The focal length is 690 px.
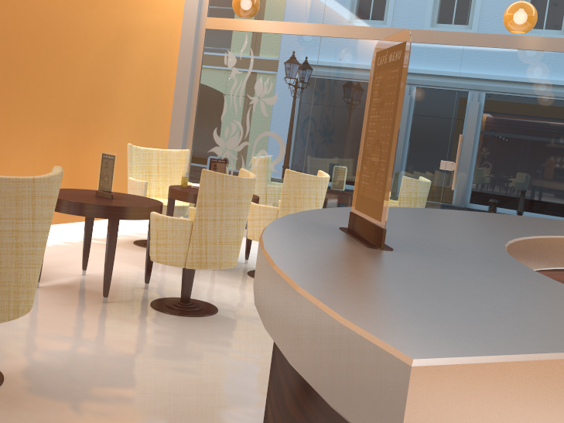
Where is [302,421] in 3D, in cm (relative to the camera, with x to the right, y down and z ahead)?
(3, 29, 96)

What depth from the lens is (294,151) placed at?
8148 mm

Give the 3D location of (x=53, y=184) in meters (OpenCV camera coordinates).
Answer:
(-1.00, -0.12, 3.01)

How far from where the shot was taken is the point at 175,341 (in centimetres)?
410

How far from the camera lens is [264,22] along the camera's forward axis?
8.20m

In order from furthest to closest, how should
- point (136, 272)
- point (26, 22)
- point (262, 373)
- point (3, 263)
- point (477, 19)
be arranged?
point (477, 19), point (26, 22), point (136, 272), point (262, 373), point (3, 263)

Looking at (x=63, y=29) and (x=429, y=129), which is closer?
(x=63, y=29)

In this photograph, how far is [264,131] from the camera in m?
8.29

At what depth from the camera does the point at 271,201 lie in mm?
8303

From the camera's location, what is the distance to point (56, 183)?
3.04 m

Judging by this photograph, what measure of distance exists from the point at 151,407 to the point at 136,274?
266cm

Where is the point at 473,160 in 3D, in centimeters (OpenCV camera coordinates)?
(206, -55, 736)

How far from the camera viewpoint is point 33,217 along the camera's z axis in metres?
2.92

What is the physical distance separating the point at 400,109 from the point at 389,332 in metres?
0.64

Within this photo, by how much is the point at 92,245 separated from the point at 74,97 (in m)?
1.55

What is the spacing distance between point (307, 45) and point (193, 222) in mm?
4194

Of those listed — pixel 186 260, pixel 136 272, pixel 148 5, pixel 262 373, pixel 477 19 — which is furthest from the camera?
pixel 148 5

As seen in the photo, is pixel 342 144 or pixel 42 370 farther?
pixel 342 144

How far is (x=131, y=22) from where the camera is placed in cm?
762

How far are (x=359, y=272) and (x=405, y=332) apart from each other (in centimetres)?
31

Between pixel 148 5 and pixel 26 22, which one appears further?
pixel 148 5

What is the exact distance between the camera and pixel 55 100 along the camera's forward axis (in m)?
6.71

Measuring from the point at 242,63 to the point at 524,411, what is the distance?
26.1ft
